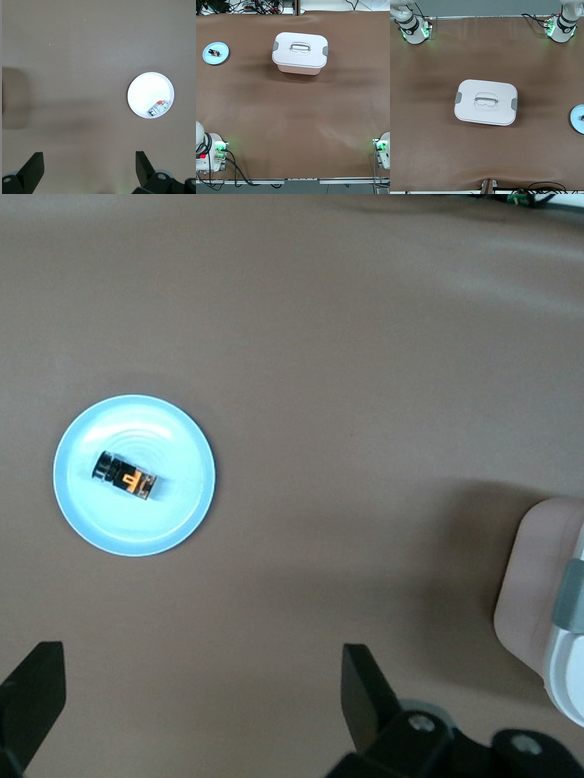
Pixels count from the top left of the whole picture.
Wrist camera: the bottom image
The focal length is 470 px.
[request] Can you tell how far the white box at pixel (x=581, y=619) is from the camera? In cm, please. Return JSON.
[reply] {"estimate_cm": 42.0}
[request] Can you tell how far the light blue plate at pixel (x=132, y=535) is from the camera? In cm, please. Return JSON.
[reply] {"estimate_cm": 56.0}
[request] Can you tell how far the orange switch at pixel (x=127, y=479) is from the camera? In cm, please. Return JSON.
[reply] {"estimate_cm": 52.0}
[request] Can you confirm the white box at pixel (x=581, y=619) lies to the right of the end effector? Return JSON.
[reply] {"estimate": true}
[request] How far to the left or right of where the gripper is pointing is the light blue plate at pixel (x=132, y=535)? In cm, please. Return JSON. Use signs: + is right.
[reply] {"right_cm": -11.0}
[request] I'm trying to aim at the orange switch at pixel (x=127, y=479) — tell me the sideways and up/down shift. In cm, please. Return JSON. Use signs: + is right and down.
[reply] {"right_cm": -10.7, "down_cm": -4.4}
